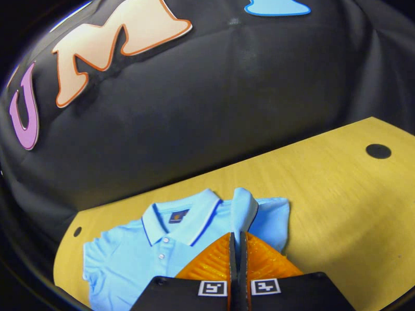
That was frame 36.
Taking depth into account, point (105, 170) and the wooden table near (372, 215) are 532 mm apart.
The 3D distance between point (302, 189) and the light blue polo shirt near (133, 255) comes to 321 mm.
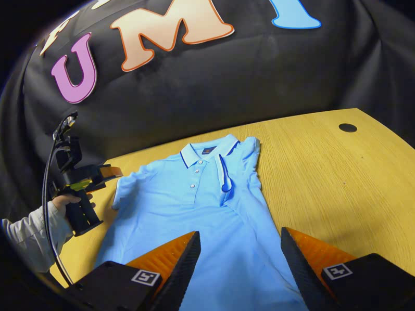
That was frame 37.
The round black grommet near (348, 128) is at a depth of 325 mm.
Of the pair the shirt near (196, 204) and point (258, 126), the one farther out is point (258, 126).
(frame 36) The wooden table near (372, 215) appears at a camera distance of 112 mm.
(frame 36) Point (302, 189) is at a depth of 215 mm.
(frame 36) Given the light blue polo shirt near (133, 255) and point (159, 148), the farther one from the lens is point (159, 148).
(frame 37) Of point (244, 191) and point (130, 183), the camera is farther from point (130, 183).
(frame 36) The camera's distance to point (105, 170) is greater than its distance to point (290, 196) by 154 mm.
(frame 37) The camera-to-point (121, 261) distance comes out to 230 mm.
